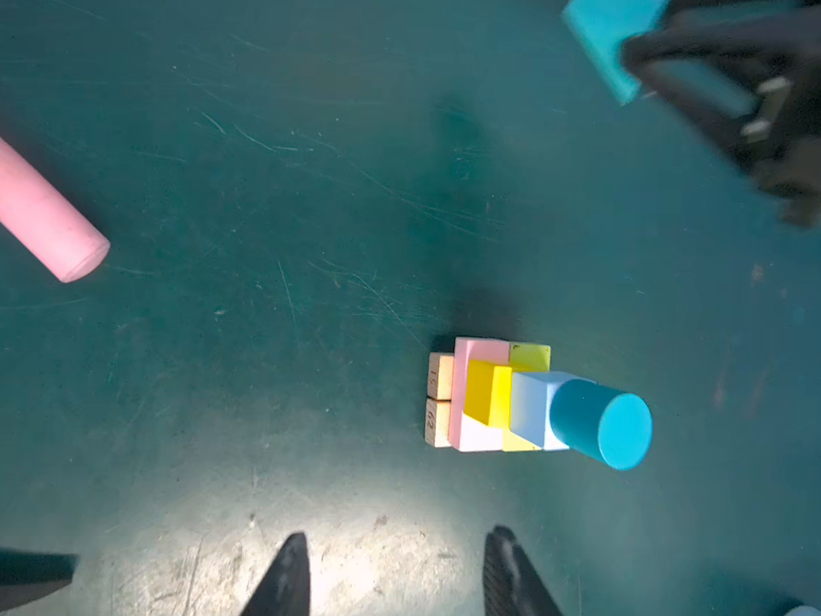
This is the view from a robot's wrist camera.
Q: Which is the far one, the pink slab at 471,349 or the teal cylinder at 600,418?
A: The pink slab
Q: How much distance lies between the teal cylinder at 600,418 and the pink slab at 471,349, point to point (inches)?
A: 3.5 in
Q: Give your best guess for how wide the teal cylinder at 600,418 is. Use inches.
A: 1.1 in
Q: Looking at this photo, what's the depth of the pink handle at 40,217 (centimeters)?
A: 20.2 cm
